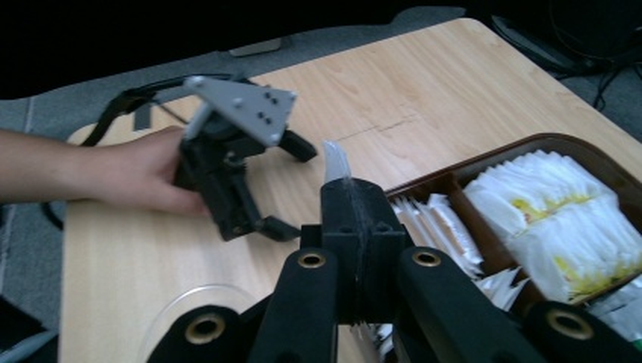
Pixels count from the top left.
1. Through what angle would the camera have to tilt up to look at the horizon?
56°
